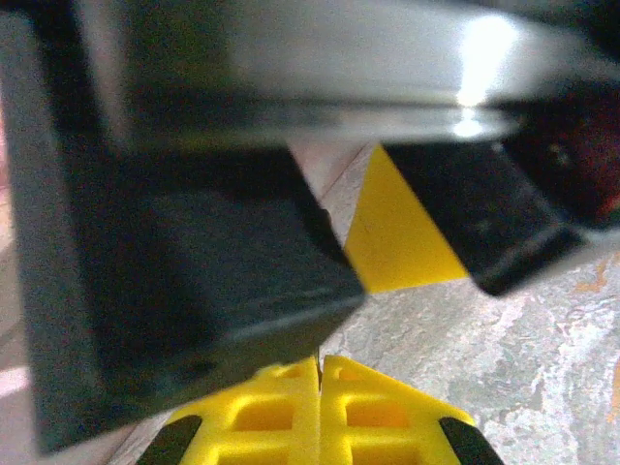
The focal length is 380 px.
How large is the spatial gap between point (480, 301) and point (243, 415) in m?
0.097

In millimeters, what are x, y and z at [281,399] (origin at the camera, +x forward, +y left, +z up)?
(71, 6, -31)

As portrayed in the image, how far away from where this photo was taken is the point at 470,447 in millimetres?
55

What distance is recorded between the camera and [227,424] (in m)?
0.062

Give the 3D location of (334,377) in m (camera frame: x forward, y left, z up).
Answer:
(0.077, -0.004, -0.029)

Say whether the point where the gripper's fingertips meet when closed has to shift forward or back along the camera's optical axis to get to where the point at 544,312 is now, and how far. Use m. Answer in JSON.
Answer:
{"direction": "forward", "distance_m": 0.036}

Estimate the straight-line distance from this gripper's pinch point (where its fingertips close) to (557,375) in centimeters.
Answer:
8.0

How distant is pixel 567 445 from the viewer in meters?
0.108

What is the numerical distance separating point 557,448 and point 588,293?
52 mm

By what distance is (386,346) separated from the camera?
132 millimetres

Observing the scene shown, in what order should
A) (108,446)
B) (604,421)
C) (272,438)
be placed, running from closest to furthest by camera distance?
(272,438) < (604,421) < (108,446)

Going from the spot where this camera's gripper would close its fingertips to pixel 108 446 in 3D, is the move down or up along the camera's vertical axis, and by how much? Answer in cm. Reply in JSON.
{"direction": "down", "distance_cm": 3.9}

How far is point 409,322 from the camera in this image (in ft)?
0.444

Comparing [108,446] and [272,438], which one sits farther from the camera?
[108,446]

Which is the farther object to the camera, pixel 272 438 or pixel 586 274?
pixel 586 274

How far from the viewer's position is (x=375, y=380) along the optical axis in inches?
2.97

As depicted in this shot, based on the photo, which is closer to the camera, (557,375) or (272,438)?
(272,438)

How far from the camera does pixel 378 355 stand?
0.430ft

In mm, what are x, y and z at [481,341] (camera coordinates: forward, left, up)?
(127, -56, -37)

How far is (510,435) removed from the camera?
0.112m

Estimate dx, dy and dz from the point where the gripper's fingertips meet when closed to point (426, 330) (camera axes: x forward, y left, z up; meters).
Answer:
(0.040, -0.038, 0.001)

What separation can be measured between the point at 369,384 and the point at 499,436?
6.7 centimetres

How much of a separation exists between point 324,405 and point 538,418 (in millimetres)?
84

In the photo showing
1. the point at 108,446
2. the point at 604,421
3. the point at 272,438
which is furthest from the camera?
the point at 108,446

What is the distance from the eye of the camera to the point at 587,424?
0.361ft

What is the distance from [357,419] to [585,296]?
0.337 ft
